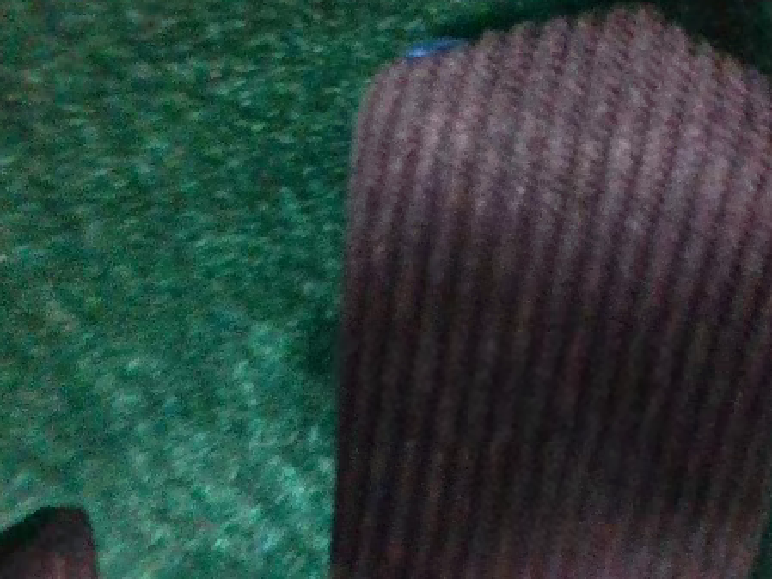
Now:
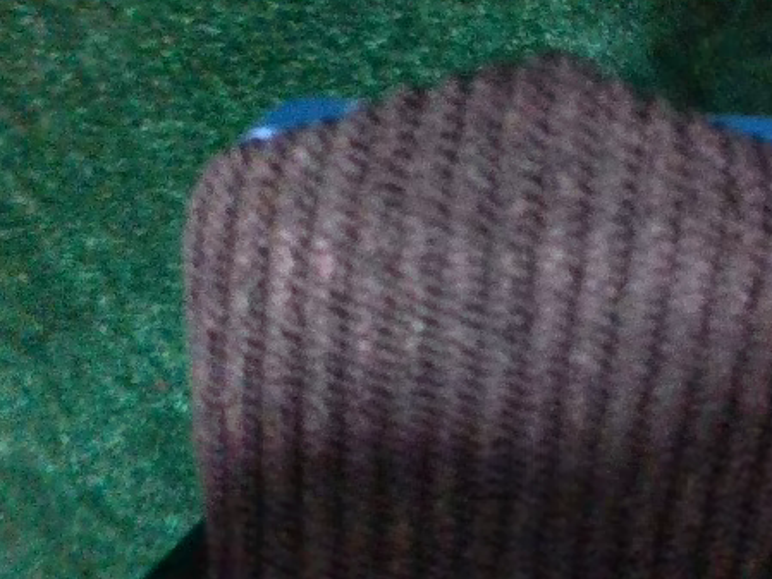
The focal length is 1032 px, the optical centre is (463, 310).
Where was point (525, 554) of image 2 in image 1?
moved
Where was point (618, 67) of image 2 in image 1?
hidden
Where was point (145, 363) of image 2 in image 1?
[189, 495]
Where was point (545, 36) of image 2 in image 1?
hidden
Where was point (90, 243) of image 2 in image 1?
[134, 365]
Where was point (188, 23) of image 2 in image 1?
[256, 132]
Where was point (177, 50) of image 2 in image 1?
[242, 162]
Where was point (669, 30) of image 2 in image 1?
out of view
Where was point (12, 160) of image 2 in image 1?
[51, 274]
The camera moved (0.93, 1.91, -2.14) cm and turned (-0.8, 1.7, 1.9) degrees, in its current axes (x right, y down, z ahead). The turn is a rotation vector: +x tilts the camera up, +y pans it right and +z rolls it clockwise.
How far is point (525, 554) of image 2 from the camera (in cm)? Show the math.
In image 1: it moved, so can't triangulate
Estimated depth ≈ 8.3 cm
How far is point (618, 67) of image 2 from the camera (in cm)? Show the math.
In image 1: hidden, so can't triangulate
Estimated depth ≈ 15.8 cm
